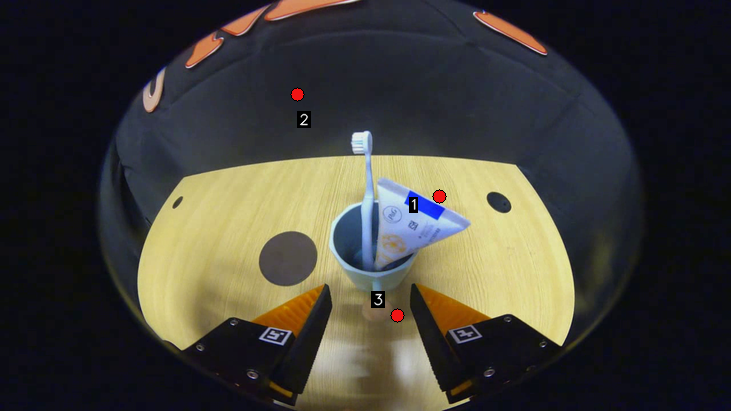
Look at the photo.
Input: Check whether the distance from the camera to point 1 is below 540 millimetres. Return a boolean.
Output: True
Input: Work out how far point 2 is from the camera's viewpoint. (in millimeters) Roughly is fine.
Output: About 237 millimetres
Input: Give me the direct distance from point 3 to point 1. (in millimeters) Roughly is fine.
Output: About 223 millimetres
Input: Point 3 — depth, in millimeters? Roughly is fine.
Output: About 181 millimetres
